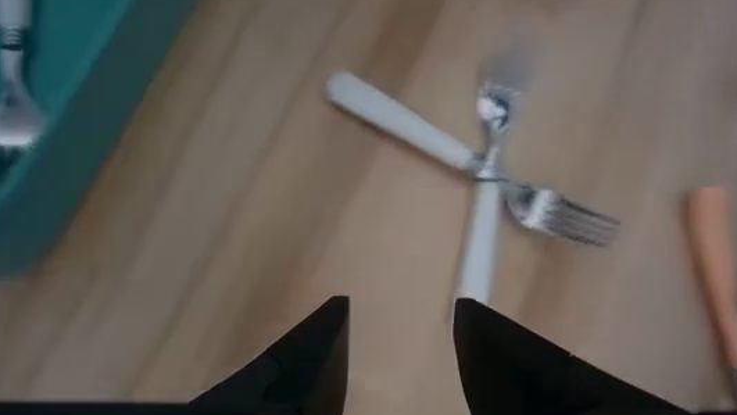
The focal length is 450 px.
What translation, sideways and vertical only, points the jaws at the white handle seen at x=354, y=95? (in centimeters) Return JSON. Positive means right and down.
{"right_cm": -1.8, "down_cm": -4.9}
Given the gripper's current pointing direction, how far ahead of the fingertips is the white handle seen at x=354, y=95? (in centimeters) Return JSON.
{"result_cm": 15.0}
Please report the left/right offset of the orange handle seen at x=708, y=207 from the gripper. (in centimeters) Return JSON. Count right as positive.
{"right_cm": 19.3}
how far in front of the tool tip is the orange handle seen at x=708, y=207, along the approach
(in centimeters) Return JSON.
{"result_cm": 16.2}
